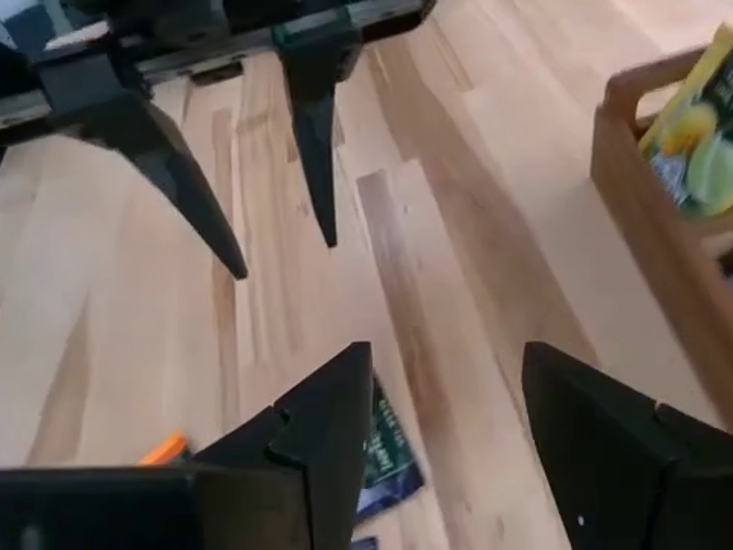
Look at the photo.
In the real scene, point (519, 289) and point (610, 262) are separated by 1.9 in, point to point.
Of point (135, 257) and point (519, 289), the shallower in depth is point (519, 289).
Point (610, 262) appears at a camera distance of 9.4 in.
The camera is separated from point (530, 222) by 10.5 in.
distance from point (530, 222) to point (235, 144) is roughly 9.4 in
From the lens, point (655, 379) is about 8.0 in away.
